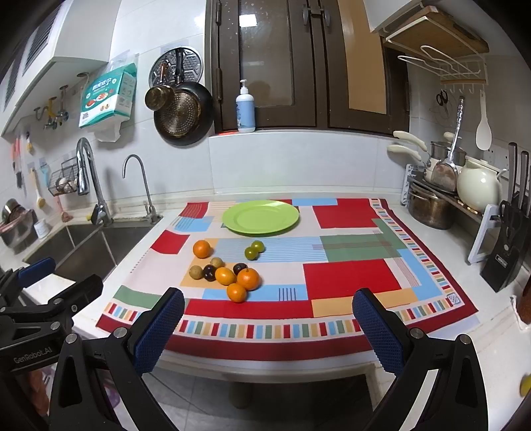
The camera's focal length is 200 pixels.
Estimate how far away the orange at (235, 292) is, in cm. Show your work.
Actual span ≈ 3.5 cm
Edge pixels: (227, 287), (245, 299)
Span in pixels = √((245 - 227)² + (299 - 287)²) = 22 px
Distance from the camera = focal length · actual span / span in pixels = 200 · 3.5 / 22 = 31.8 cm
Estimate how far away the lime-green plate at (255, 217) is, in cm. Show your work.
Actual span ≈ 21.9 cm
Edge pixels: (222, 219), (299, 214)
Span in pixels = √((299 - 222)² + (219 - 214)²) = 77 px
Distance from the camera = focal length · actual span / span in pixels = 200 · 21.9 / 77 = 56.9 cm
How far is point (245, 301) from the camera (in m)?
0.326
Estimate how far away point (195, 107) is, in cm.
52.1
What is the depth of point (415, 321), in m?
0.247
